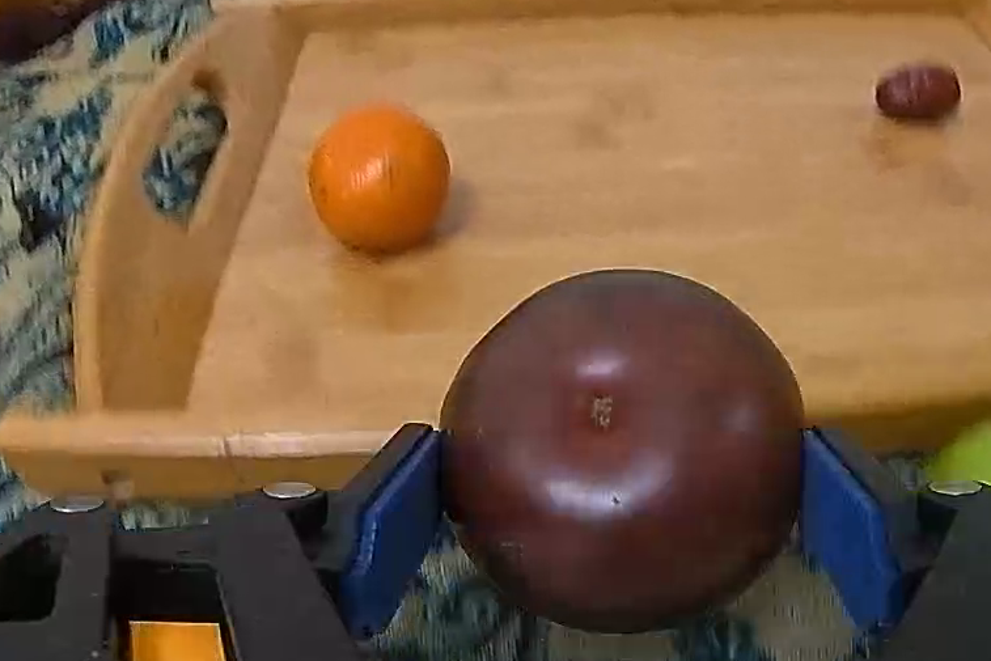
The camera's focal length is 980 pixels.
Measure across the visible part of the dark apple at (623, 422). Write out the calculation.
Actual span: about 5.7 cm
Endpoints: (623, 271), (623, 632)
Span in pixels = 632 - 271 = 361 px
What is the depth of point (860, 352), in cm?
25.5
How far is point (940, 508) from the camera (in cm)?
9.9
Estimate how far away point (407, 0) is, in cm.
40.2
